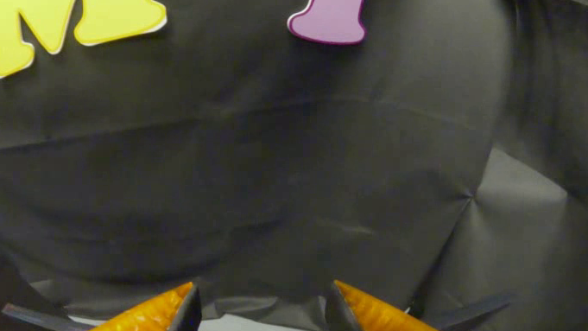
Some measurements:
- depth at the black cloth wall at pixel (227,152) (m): 0.492
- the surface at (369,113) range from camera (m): 0.499
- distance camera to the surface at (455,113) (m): 0.465
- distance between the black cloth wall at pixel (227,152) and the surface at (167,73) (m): 0.195
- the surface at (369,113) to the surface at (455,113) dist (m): 0.175
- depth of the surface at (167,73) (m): 0.374
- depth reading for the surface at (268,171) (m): 0.539
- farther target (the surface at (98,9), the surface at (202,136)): surface at (202,136)
